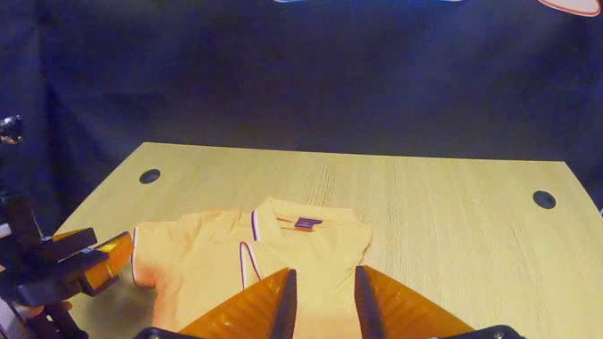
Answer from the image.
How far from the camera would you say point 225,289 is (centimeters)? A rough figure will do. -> 34
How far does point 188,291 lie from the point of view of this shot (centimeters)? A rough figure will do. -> 33
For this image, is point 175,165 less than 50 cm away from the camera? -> No.
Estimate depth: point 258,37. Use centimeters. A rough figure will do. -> 51
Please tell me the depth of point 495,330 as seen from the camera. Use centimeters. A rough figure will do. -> 6
